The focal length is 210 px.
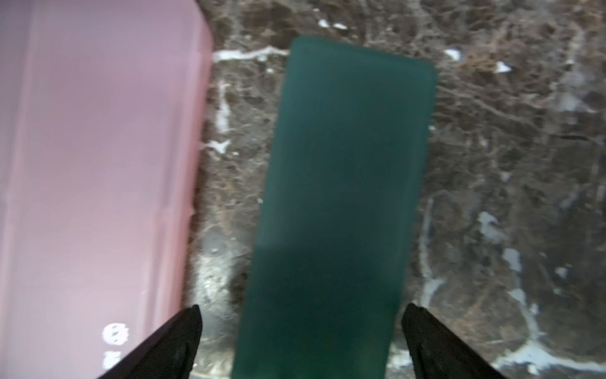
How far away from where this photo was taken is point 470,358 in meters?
0.063

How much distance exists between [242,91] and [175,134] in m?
0.044

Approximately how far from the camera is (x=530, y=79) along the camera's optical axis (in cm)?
11.7

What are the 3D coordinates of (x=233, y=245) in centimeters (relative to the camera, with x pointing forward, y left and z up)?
(12.0, 3.8, -2.8)

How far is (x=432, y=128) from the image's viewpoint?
0.119m

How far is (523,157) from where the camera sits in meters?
0.117

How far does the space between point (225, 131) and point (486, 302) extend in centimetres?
17.1

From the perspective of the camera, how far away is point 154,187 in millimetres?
121

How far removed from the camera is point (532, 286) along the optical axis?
118mm

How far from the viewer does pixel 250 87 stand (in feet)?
0.394

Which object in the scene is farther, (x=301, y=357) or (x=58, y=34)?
(x=58, y=34)

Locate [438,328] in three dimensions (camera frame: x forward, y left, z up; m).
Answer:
(0.075, -0.050, -0.045)

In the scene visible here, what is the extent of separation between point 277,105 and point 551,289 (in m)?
0.180

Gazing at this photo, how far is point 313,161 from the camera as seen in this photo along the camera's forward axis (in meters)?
0.096

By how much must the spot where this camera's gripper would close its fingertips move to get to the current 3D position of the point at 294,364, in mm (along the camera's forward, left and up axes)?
(0, 3, -21)

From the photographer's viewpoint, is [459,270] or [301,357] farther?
[459,270]

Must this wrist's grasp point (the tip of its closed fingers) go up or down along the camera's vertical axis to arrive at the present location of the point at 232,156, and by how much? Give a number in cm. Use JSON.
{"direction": "up", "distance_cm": 7.0}

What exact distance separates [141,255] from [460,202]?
18.3 cm

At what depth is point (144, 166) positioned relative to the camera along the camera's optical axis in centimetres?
12.1

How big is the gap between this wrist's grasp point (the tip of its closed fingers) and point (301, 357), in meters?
0.018

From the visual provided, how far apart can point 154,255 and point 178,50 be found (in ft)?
0.359

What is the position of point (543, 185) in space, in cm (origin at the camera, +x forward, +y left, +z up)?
(11.7, -13.5, 0.4)

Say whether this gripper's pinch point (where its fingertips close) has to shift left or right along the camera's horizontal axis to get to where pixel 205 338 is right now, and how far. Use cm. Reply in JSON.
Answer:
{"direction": "left", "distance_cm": 5.5}
